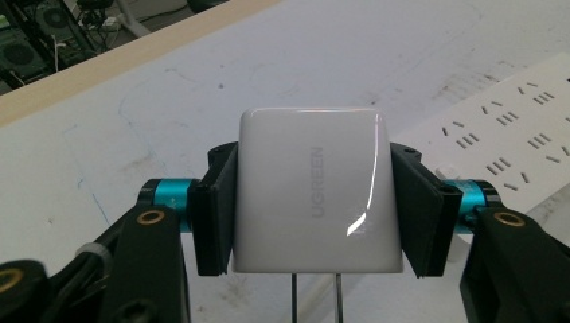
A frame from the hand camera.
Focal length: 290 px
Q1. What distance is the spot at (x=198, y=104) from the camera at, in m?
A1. About 0.280 meters

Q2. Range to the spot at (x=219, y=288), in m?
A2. About 0.182 meters

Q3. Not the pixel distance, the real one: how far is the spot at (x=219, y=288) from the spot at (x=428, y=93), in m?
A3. About 0.248 meters

